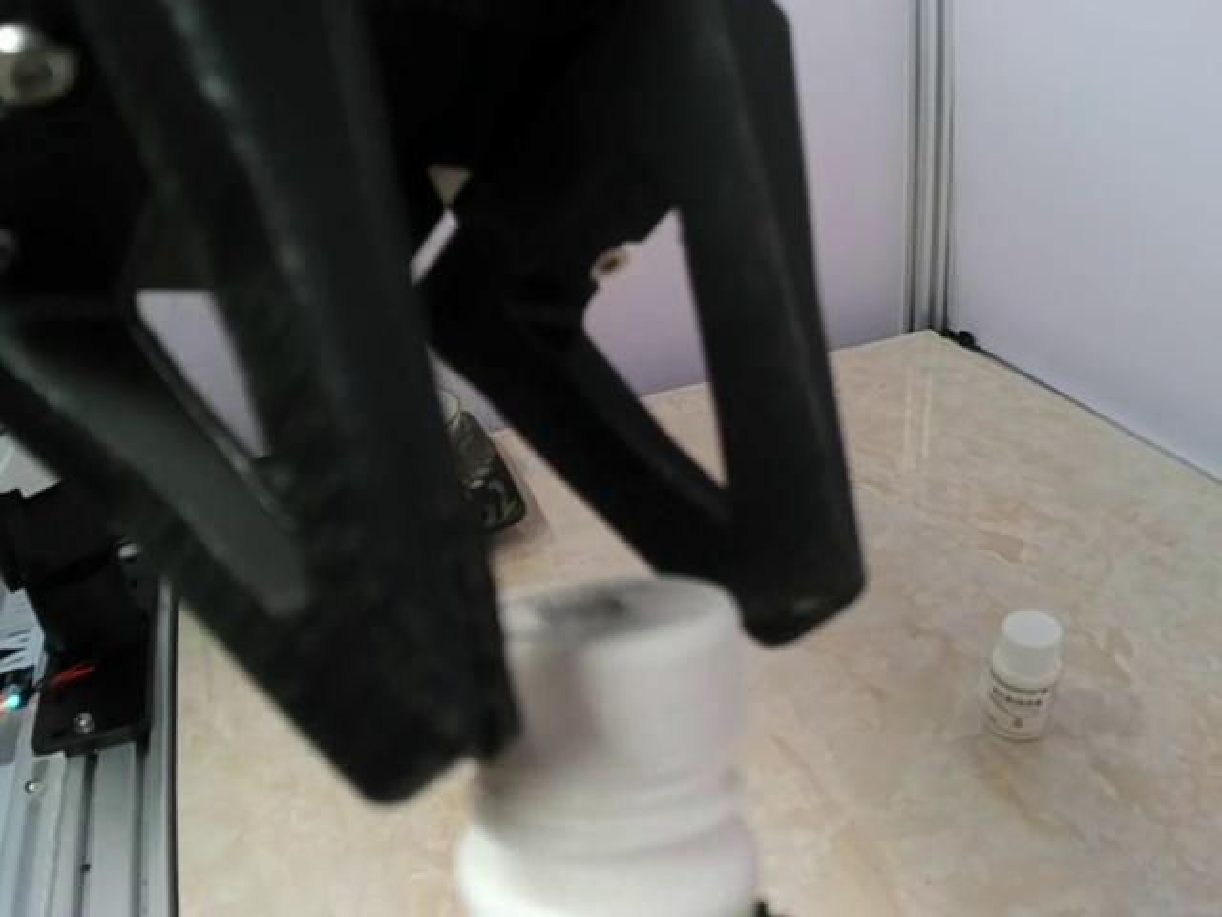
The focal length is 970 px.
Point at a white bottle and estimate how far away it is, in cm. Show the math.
Pixel: (1024, 669)
Opposite edges: (989, 669), (1057, 681)
Apparent size = sqrt((1057 - 989)^2 + (681 - 669)^2) = 69 px
Actual size ≈ 3.3 cm
Depth = focal length * actual size / apparent size = 970 * 3.3 / 69 = 46.4 cm
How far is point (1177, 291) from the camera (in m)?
0.678
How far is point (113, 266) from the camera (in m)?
0.087
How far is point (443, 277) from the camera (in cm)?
13.9
